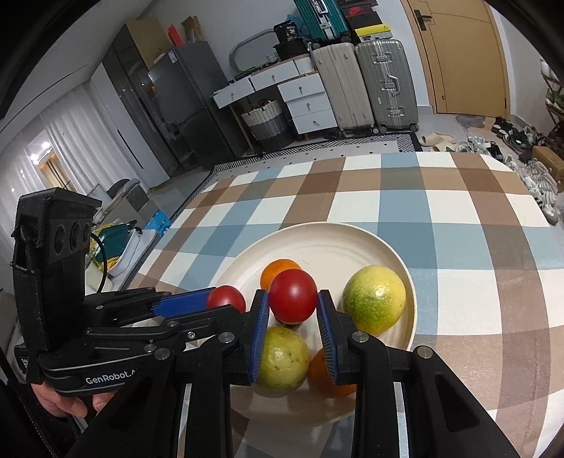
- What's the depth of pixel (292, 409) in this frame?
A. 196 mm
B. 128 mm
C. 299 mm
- B.
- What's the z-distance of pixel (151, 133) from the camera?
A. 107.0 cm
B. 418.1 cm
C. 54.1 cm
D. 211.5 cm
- D.
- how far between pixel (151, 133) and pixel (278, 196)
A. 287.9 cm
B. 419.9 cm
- A.
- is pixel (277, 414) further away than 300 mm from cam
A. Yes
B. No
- B.
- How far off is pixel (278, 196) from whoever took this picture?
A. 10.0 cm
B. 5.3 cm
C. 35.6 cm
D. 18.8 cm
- C.
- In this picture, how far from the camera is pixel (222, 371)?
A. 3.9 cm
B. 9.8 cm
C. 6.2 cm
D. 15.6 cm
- C.
